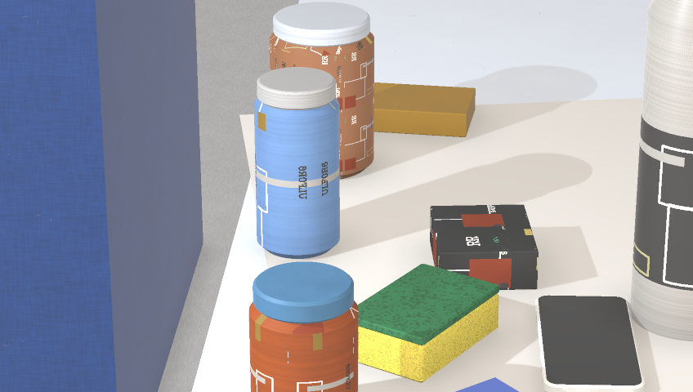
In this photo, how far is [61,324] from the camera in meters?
2.50

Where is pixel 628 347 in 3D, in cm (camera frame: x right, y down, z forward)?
(19.8, 10.6, 138.6)

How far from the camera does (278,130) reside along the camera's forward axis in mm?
1498

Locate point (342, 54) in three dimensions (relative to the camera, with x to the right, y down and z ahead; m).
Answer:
(-0.003, -0.118, 1.644)

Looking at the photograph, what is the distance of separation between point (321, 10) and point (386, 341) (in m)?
0.42

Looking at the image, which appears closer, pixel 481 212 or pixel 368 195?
pixel 481 212

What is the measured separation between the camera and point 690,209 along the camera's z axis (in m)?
1.37

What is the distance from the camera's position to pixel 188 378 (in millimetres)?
2931

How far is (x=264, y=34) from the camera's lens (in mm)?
4427

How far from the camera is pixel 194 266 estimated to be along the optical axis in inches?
128.30

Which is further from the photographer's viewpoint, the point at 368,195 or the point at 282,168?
the point at 368,195

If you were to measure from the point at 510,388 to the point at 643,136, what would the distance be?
0.20 metres

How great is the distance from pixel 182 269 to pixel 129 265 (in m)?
0.51

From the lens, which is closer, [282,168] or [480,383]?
[480,383]

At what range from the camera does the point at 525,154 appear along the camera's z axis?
68.69 inches

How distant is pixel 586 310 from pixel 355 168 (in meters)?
0.32

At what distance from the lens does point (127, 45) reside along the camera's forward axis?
2565 mm
